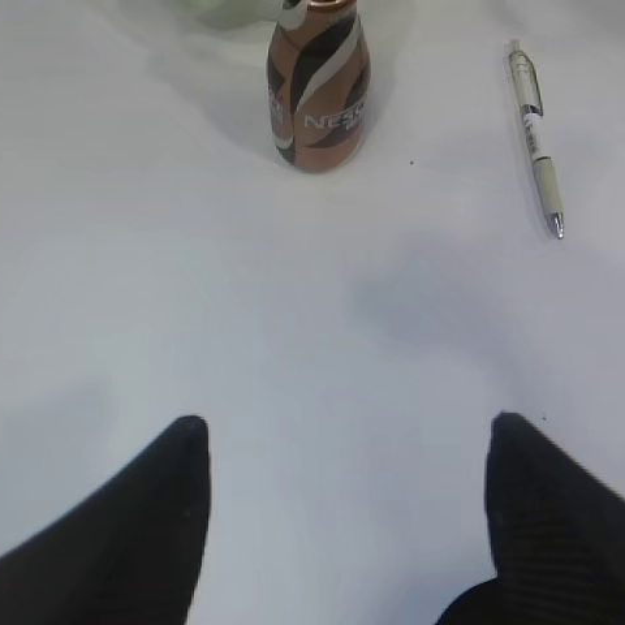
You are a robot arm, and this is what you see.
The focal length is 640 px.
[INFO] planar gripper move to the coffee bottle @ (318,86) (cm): left: 1.3; up: 5.3
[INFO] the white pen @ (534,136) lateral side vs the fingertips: right
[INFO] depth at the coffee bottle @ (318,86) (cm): 31.9
